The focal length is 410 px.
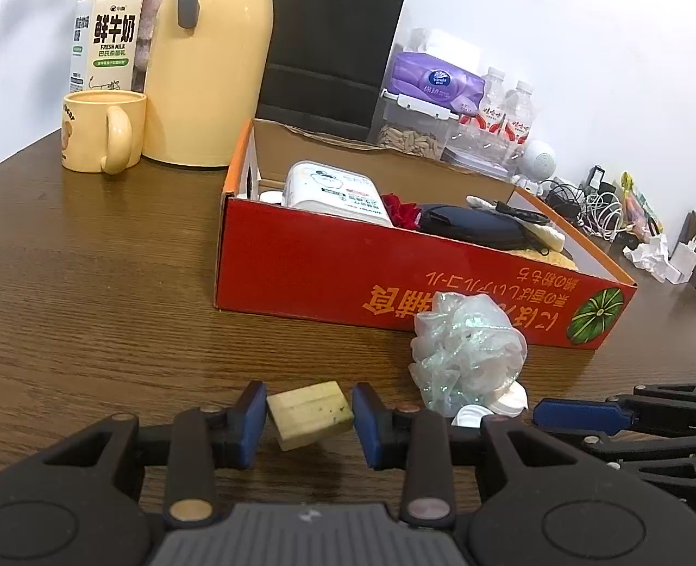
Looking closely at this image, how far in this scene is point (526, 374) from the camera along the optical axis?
256mm

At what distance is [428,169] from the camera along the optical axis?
1.432ft

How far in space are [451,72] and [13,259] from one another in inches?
22.01

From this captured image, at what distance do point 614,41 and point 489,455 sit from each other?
94.6 centimetres

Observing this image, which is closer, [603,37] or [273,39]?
[273,39]

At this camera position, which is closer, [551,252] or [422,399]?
[422,399]

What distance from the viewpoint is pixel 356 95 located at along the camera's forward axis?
0.534 metres

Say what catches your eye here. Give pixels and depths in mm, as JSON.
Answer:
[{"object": "wipes pack", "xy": [336, 192], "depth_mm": 238}, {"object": "dark pouch", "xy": [472, 222], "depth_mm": 298}, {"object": "desk", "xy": [43, 282], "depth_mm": 198}]

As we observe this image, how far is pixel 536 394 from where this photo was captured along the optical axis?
24.1 centimetres

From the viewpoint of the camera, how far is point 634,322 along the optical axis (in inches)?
16.16

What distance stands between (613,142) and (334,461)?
941mm

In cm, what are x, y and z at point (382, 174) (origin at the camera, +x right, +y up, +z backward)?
(3.8, 11.8, -43.1)

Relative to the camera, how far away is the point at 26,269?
0.202 metres

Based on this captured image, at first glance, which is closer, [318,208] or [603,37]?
[318,208]

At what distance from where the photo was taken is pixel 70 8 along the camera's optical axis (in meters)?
0.448

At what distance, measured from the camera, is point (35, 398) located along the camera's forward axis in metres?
0.136

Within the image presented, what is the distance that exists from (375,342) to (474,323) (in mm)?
70

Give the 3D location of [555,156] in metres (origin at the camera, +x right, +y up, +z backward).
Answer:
(0.408, 0.244, -0.691)
